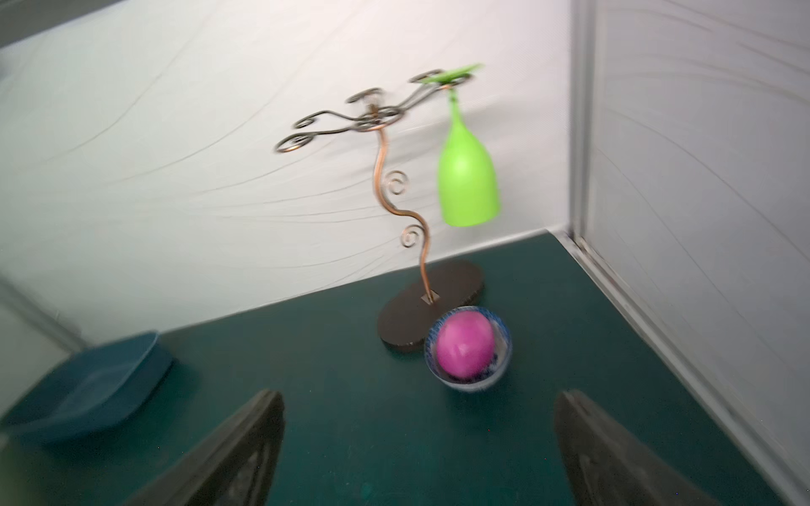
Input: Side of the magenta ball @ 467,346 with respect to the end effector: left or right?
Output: right
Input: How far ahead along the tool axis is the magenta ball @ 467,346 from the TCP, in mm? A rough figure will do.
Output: 209 millimetres
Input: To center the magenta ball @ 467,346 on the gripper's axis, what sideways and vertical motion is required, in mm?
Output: 68 millimetres right / 178 millimetres down
